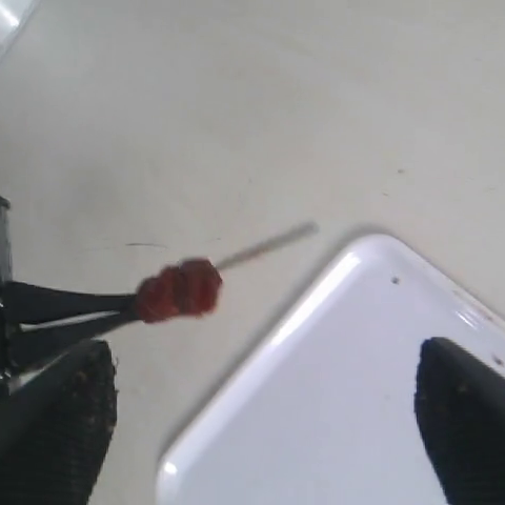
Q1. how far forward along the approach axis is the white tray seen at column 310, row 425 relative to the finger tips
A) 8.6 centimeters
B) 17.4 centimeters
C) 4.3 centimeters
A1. B) 17.4 centimeters

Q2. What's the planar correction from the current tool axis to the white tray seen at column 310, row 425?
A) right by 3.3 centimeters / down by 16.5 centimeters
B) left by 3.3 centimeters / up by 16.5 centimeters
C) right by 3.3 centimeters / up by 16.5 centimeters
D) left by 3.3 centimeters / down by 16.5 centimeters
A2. A) right by 3.3 centimeters / down by 16.5 centimeters

